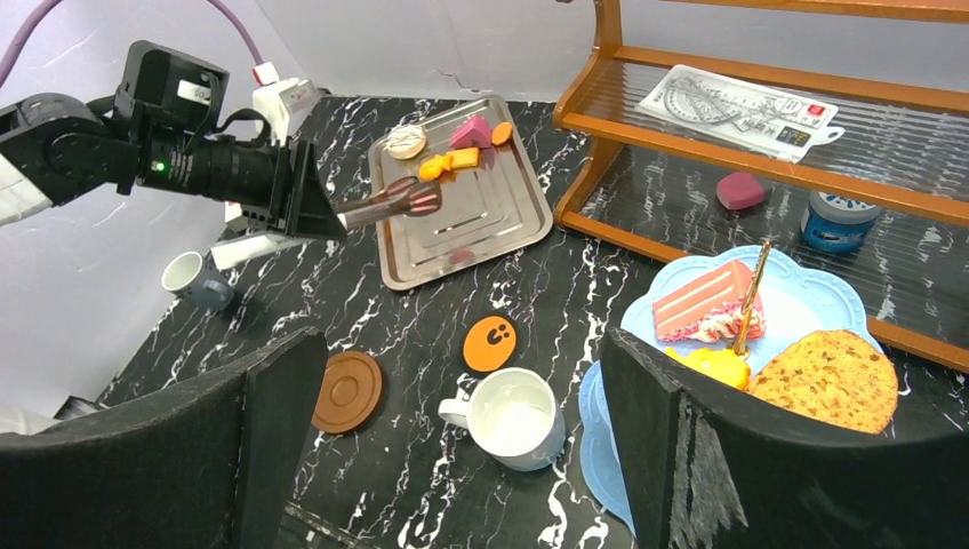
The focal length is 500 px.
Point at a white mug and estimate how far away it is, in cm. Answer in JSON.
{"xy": [510, 416], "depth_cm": 51.7}
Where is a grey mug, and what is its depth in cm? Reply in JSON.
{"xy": [193, 280], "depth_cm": 72.1}
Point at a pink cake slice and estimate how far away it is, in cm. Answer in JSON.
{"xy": [697, 313], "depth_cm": 32.8}
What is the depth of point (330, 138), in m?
0.96
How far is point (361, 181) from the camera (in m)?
0.86
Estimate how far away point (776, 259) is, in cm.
34.4
